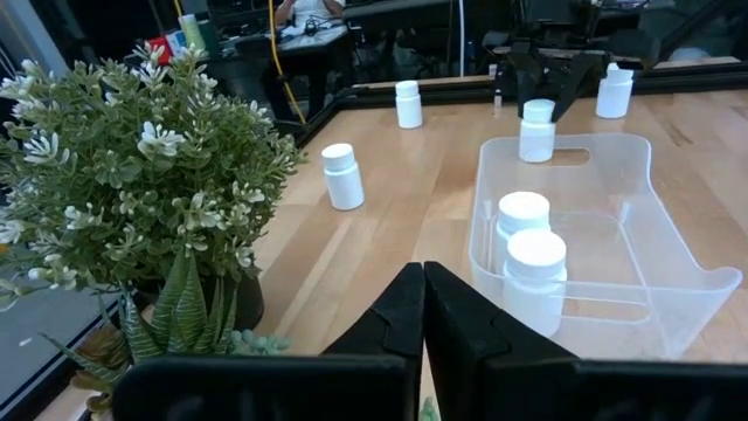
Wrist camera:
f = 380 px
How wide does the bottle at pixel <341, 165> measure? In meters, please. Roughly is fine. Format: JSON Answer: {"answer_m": 0.04}
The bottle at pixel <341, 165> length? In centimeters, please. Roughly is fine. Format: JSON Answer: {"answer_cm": 8}
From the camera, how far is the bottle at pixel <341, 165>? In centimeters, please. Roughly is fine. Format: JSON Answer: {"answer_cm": 43}
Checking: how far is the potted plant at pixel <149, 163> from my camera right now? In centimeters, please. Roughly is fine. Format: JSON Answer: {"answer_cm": 22}
